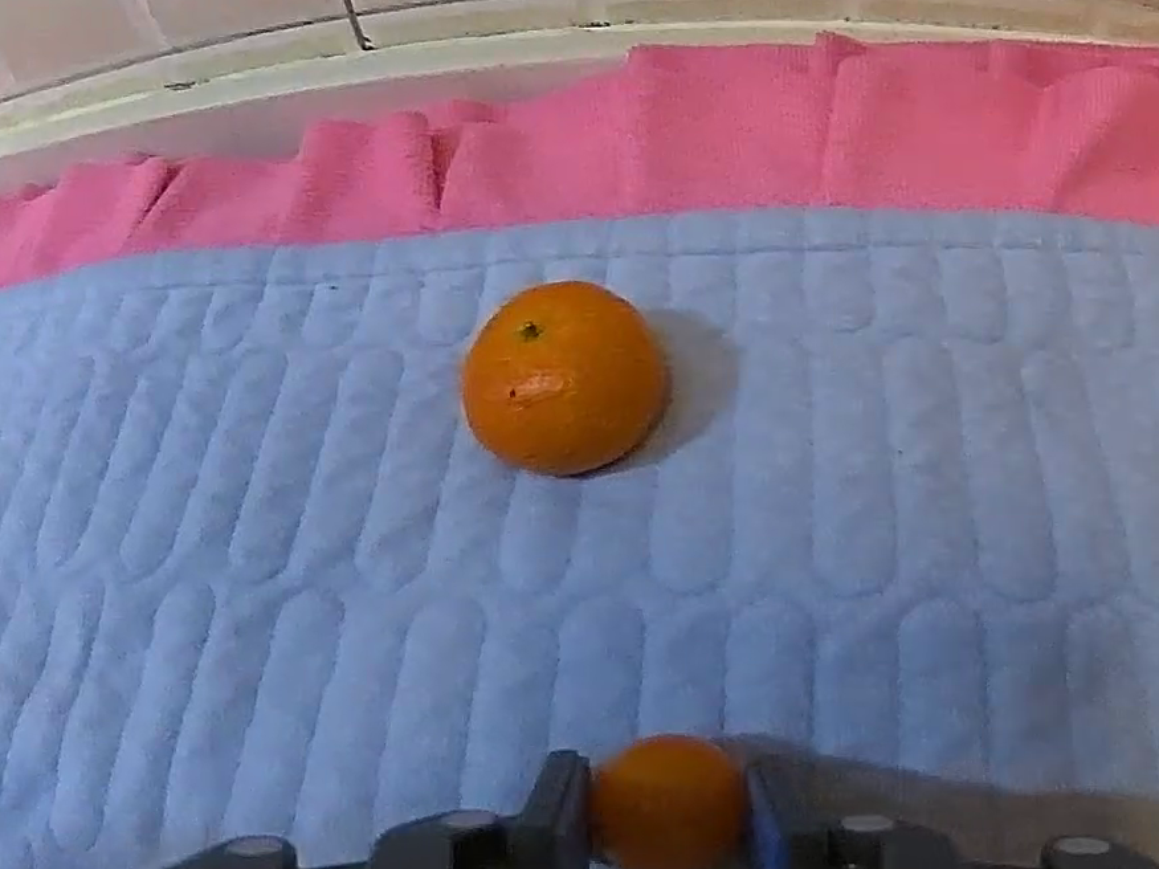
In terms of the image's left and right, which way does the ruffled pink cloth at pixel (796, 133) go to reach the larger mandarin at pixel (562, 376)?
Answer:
Left.
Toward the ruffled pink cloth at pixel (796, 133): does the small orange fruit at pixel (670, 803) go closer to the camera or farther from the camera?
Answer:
Farther.
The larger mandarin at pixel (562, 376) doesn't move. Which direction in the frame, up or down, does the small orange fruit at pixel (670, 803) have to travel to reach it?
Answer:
Up.
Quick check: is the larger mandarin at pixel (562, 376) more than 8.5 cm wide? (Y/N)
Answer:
N.
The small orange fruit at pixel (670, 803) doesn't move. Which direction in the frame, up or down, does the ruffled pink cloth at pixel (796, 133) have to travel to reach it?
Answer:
Down.
